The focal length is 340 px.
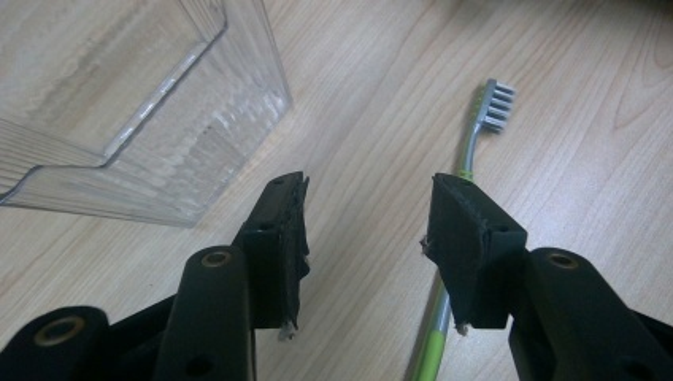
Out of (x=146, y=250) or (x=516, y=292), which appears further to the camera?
(x=146, y=250)

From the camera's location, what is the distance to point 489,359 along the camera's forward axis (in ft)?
0.54

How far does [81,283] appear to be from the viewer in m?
0.19

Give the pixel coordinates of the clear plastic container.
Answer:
[161, 119]

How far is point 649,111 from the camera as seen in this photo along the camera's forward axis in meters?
0.19

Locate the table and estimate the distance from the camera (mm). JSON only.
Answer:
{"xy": [381, 96], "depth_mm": 200}

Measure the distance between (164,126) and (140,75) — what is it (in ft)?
0.38

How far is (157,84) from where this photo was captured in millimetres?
212

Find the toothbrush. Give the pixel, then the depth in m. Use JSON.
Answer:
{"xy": [478, 130], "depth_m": 0.183}

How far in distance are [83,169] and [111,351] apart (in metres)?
0.07

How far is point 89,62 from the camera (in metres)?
0.22

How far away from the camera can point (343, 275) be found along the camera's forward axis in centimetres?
18.0

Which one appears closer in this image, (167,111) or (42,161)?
(167,111)

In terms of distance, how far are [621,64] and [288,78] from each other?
0.19 metres

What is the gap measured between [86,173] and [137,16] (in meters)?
0.17

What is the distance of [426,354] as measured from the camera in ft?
0.53

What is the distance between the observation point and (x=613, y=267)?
0.17 meters

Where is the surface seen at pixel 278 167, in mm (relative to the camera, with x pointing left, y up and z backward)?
(32, 13, -196)

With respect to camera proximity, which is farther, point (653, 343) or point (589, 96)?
point (589, 96)

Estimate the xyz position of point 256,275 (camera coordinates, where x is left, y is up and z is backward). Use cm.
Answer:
(1.8, -1.9, -7.8)
